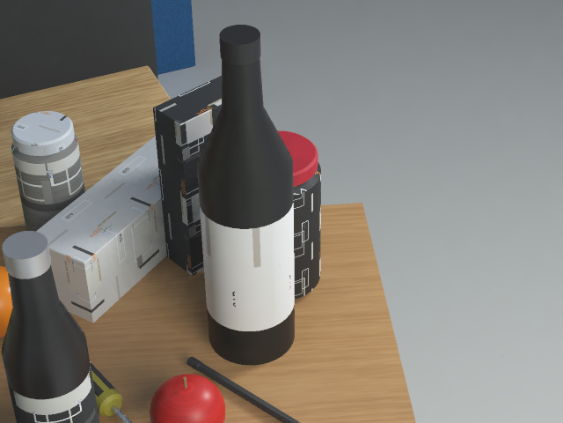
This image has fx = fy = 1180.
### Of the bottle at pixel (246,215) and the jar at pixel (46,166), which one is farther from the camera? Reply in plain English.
The jar is further away.

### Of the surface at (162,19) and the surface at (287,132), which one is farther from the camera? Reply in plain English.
The surface at (162,19) is further away.

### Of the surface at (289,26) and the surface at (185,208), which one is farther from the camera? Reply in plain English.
The surface at (289,26) is further away.

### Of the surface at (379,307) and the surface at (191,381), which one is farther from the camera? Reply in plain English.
The surface at (379,307) is further away.

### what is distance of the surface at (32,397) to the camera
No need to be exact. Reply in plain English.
Looks like 831 millimetres.

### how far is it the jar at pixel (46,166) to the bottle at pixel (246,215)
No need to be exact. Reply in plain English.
Best guess: 246 millimetres.

